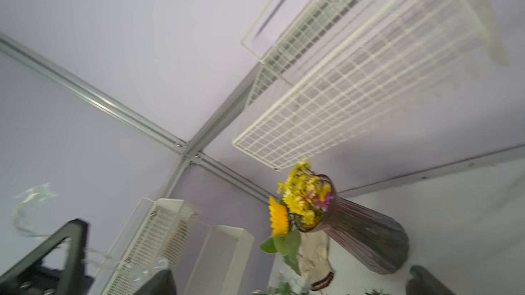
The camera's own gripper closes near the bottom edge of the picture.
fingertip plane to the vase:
255 mm
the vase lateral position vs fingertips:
153 mm right
